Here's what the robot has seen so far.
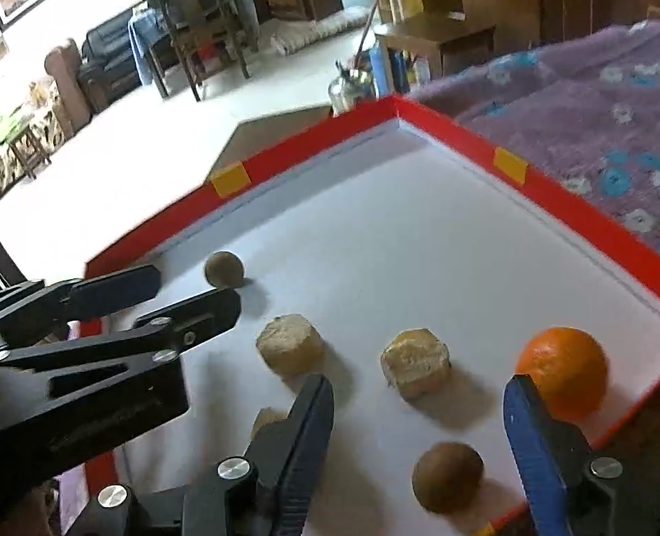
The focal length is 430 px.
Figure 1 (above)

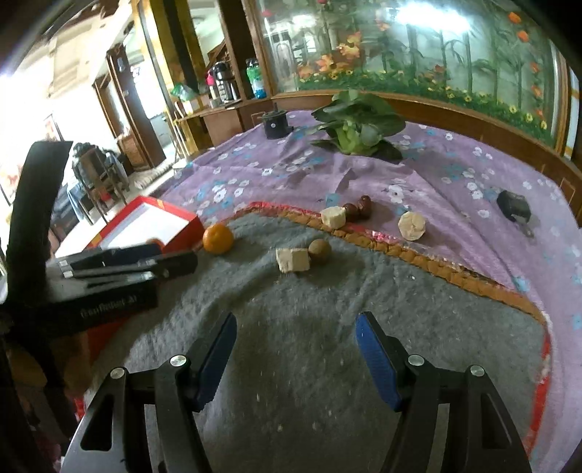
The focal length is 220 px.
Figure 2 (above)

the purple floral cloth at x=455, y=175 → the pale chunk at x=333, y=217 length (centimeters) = 25.1
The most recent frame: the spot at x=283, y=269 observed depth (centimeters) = 19.4
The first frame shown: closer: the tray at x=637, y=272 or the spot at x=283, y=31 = tray at x=637, y=272
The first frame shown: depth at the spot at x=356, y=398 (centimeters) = 17.0
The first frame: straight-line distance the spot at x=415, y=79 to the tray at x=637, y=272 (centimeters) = 176.8
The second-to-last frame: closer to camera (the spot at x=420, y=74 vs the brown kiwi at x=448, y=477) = brown kiwi at x=448, y=477
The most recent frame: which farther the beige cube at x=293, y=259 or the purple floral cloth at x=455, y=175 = purple floral cloth
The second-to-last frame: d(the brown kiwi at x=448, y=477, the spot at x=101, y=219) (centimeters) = 228.0
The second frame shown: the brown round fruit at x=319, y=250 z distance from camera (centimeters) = 19.1
